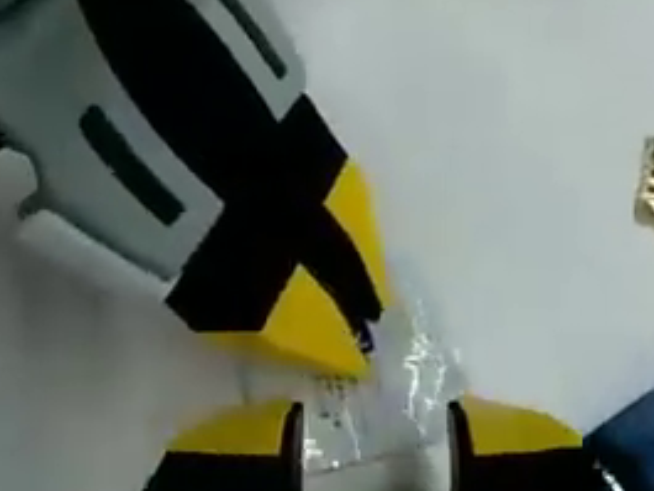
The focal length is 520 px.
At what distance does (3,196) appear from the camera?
187 mm

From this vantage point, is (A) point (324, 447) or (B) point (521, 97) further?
(B) point (521, 97)

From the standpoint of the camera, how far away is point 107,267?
17.3 cm

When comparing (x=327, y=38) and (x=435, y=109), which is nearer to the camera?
(x=435, y=109)

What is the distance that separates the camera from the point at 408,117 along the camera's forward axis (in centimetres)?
22.6

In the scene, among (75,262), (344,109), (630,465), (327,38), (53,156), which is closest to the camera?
(53,156)

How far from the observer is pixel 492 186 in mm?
203

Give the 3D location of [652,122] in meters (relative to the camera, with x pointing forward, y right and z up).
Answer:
(0.236, 0.174, 0.062)

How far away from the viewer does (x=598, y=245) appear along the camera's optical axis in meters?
0.186

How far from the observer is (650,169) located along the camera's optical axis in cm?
21.3

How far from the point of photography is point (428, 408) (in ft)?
0.486

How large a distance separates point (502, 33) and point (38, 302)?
274 mm

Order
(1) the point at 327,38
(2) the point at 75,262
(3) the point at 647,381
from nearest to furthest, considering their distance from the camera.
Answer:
(3) the point at 647,381, (2) the point at 75,262, (1) the point at 327,38

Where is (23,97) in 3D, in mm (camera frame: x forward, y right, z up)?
(76, -53, 23)

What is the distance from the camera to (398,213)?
7.59 inches

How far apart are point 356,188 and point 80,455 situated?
11.4cm

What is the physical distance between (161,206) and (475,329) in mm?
109

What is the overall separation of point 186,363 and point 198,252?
2.36 inches

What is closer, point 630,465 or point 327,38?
point 630,465

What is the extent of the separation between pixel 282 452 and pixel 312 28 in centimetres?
23.5

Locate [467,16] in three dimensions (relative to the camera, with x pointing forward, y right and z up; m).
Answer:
(0.286, 0.084, 0.138)

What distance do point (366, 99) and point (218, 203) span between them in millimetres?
142

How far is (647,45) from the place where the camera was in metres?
0.289
